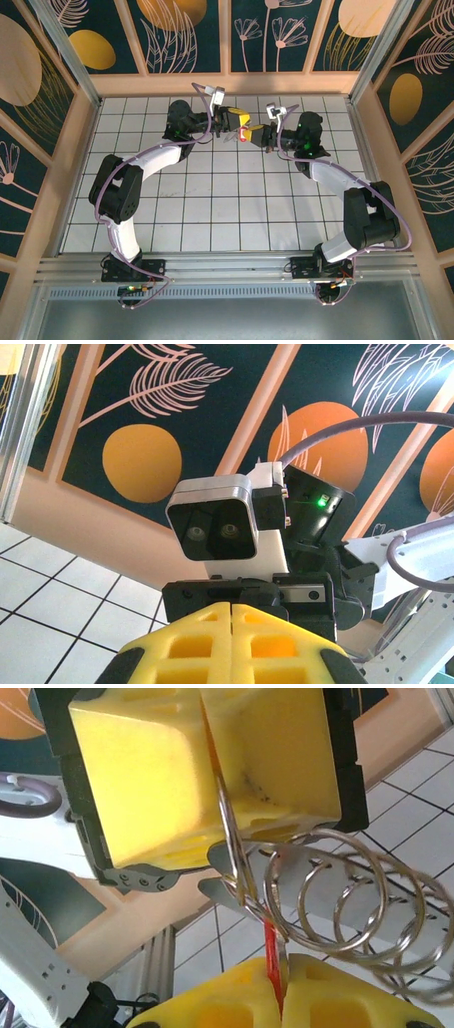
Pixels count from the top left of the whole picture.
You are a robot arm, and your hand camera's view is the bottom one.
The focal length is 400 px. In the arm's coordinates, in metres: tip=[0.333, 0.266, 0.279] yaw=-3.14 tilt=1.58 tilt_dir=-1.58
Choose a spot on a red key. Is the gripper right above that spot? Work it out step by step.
Red key: at (273, 960)
Where the gripper would land: (281, 979)
Offset right in the picture ≈ 0.006 m (measured parallel to the ground, though from here the point appears left of the landing spot)
Offset up in the picture ≈ -0.007 m (measured parallel to the ground, though from here the point appears above the landing spot)
Picture right, in the arm's axes = (cos(yaw), sin(yaw)) = (cos(-3.14), sin(-3.14)) = (-1.000, -0.002)
Picture up, in the arm's axes = (-sin(yaw), cos(yaw)) = (0.002, -1.000)
Move = offset right · picture right + offset up · picture up = 0.006 · (-1.000, -0.002) + (-0.007) · (0.002, -1.000) = (-0.006, 0.007) m
Goal = tip + move = (0.333, 0.266) + (-0.006, 0.007) = (0.327, 0.273) m
Distance to move = √((-0.006)² + 0.007²) = 0.009 m
Lined up (within 0.02 m)? 0.009 < 0.02, so yes
